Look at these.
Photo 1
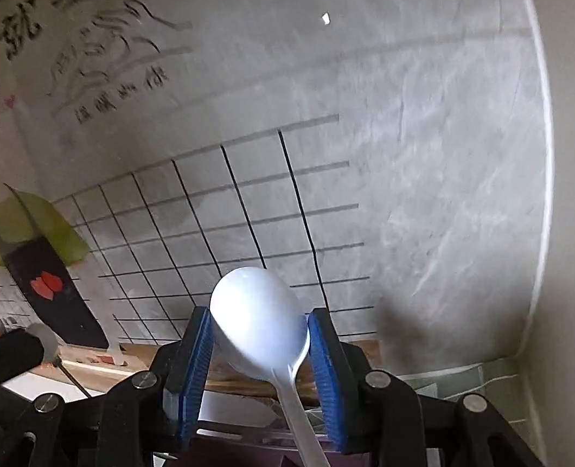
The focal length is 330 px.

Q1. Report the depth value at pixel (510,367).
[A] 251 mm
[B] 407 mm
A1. [A]

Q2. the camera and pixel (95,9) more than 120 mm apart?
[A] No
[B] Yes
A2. [B]

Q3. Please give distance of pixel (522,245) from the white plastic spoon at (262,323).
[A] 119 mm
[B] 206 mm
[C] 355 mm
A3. [B]

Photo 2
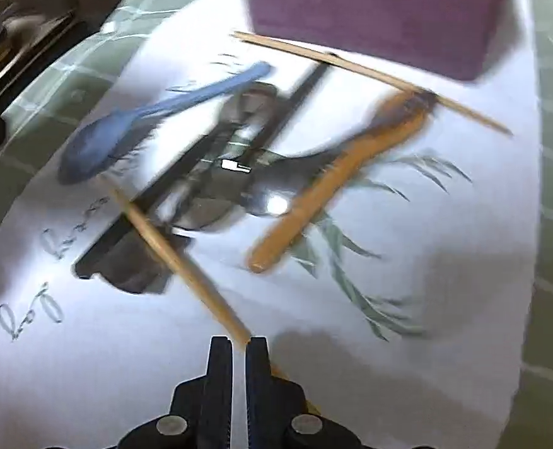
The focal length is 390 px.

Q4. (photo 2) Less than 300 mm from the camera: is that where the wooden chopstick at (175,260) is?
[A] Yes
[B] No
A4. [A]

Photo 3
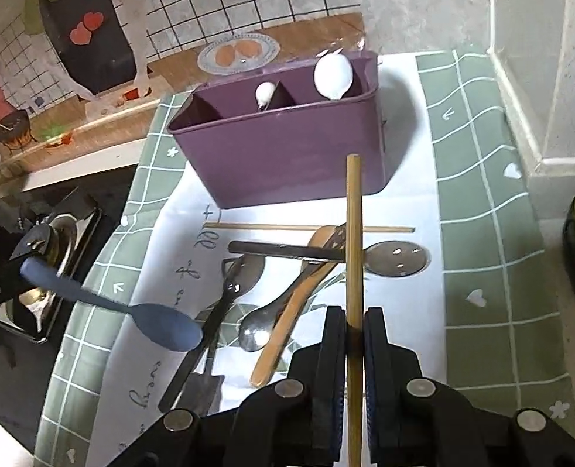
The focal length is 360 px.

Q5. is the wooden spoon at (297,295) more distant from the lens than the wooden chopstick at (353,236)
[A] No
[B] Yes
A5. [B]

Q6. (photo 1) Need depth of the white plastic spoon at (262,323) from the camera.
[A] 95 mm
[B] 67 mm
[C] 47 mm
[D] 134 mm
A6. [D]

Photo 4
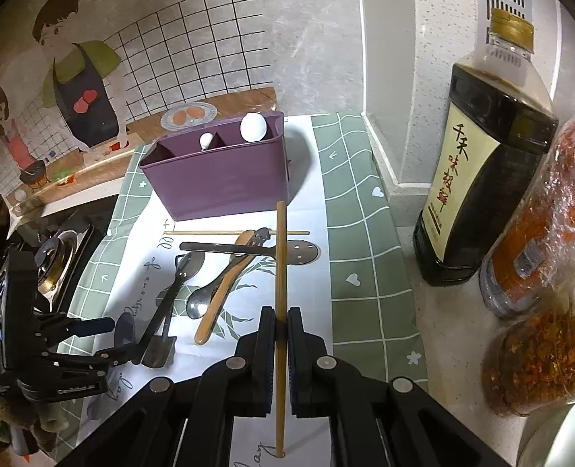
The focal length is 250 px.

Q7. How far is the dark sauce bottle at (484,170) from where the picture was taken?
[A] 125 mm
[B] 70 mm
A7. [A]

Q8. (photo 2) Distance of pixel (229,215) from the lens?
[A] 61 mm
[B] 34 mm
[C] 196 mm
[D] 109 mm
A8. [C]

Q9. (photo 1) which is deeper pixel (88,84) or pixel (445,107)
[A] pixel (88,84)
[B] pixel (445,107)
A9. [A]

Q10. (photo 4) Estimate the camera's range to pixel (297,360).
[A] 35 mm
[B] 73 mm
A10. [B]

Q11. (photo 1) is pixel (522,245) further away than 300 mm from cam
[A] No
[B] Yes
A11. [A]

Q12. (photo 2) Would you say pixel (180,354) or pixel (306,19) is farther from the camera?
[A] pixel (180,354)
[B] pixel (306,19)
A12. [B]

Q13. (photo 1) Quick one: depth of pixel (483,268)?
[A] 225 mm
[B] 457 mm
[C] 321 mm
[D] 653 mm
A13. [A]

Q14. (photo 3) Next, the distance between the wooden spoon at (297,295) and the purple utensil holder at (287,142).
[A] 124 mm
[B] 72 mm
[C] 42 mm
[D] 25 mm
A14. [A]

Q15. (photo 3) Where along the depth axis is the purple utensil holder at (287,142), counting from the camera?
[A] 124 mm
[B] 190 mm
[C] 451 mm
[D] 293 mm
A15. [D]

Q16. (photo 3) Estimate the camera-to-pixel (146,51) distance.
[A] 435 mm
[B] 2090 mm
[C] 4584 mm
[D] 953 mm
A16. [A]

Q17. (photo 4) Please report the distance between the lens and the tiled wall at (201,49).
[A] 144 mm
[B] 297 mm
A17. [B]

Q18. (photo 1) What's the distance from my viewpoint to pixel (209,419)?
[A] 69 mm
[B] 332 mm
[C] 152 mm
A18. [B]

